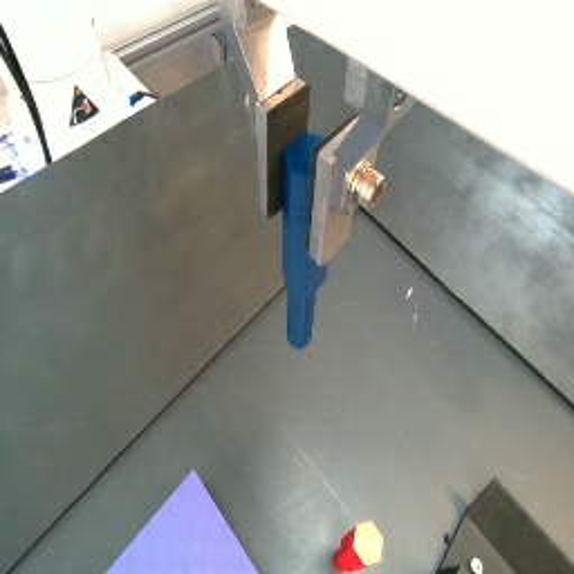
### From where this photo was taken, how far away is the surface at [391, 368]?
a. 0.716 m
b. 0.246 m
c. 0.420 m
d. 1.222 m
c. 0.420 m

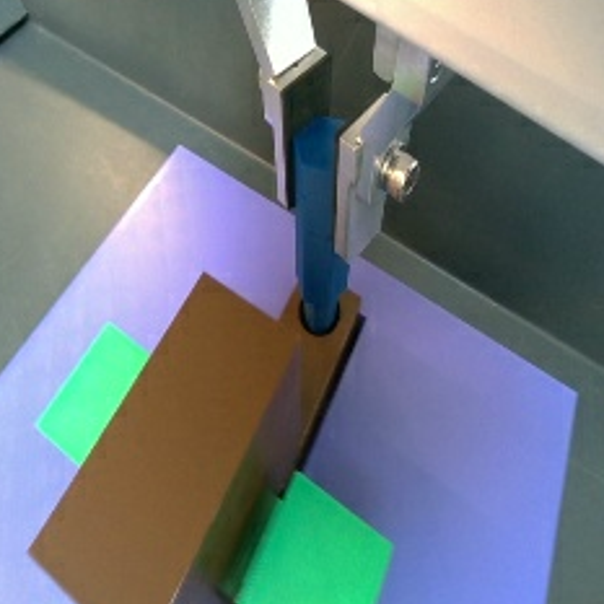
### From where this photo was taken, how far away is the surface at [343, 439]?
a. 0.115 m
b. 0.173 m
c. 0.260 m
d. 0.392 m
b. 0.173 m

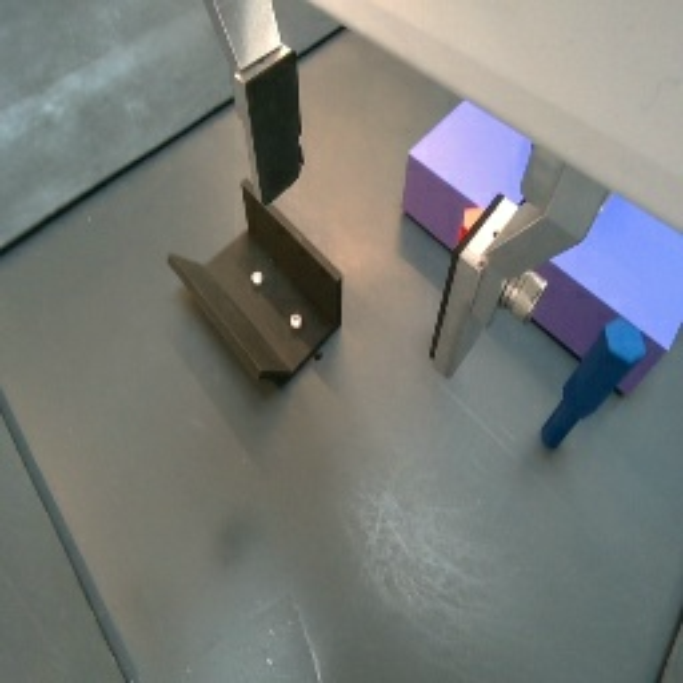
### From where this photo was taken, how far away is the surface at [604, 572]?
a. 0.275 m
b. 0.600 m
a. 0.275 m

